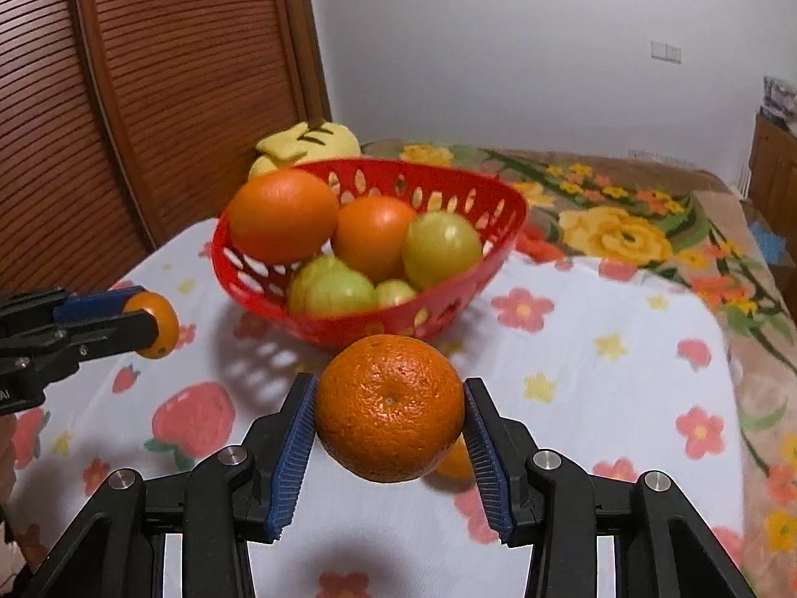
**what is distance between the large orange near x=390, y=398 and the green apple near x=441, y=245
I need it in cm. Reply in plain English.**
The distance separating the large orange near x=390, y=398 and the green apple near x=441, y=245 is roughly 17.9 centimeters.

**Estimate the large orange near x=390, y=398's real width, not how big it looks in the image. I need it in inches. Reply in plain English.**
The width of the large orange near x=390, y=398 is 1.6 inches.

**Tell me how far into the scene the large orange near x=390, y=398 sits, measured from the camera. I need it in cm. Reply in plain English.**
The large orange near x=390, y=398 lies at roughly 9.9 centimeters from the camera.

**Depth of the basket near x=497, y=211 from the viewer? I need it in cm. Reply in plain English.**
The depth of the basket near x=497, y=211 is 30.4 centimeters.

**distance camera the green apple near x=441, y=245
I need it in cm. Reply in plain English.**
From the lens, the green apple near x=441, y=245 is about 26.5 centimeters away.

